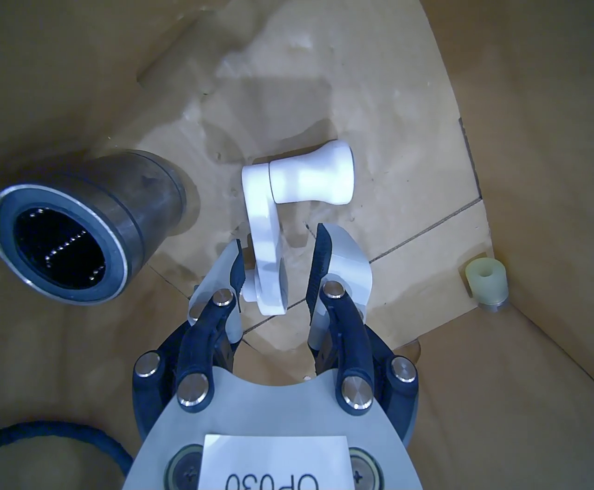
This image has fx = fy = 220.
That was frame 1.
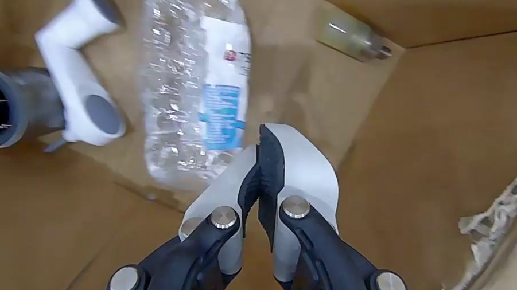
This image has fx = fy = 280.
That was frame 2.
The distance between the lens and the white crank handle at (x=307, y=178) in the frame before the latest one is 4.4 in.
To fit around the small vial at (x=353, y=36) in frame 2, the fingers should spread 1.1 in.
